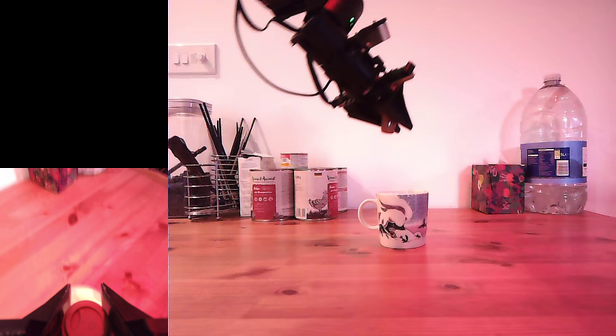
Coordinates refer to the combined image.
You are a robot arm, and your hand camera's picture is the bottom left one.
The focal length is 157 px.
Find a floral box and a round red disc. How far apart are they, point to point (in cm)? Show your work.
Floral box: at (53, 176), depth ≈ 44.1 cm
Round red disc: at (84, 318), depth ≈ 8.5 cm
Offset in the image plane ≈ 25.9 cm
Depth offset = 44.1 - 8.5 = 35.6 cm
Distance = √(offset in the image plane² + depth offset²) = √(25.9² + 35.6²) = 44.0 cm
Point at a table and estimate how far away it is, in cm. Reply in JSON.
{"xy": [123, 238], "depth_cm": 38.7}
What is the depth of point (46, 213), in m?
0.424
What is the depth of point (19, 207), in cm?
43.4
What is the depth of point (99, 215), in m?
0.426
